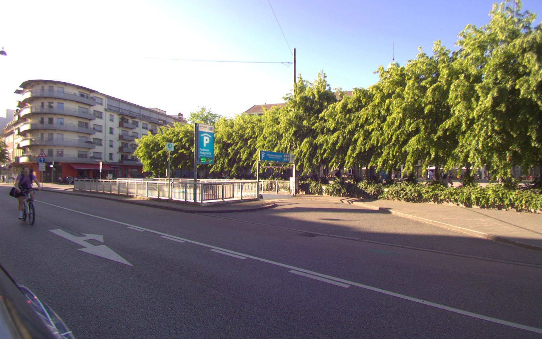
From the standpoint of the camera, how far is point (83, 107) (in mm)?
55771

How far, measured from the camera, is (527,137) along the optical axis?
1016cm

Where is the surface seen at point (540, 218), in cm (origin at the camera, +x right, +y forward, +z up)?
(907, 934, -161)

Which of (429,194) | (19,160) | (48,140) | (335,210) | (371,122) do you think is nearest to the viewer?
(335,210)

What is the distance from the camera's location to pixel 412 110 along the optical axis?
1308 centimetres

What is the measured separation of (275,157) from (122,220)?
9.99 m

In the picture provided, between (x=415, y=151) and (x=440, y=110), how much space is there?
205 cm

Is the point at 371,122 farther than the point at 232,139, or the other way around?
the point at 232,139

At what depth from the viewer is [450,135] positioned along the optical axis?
12728 mm

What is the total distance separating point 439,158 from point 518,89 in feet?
13.4

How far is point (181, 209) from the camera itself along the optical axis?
498 inches

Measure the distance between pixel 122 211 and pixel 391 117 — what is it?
43.9ft

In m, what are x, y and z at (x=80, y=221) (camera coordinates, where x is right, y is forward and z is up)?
(-6.12, 9.23, -1.69)

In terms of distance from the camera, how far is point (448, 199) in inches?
510

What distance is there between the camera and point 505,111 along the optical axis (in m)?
10.4

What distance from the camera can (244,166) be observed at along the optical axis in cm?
2729

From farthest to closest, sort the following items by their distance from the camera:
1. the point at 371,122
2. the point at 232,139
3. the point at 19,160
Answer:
the point at 19,160, the point at 232,139, the point at 371,122

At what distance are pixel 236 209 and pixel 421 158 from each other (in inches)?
369

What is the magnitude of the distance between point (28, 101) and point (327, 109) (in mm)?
60335

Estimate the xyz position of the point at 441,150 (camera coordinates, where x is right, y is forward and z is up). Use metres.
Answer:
(8.44, 13.61, 0.82)

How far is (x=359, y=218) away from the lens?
10154 mm

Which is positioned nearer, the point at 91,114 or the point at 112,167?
the point at 91,114
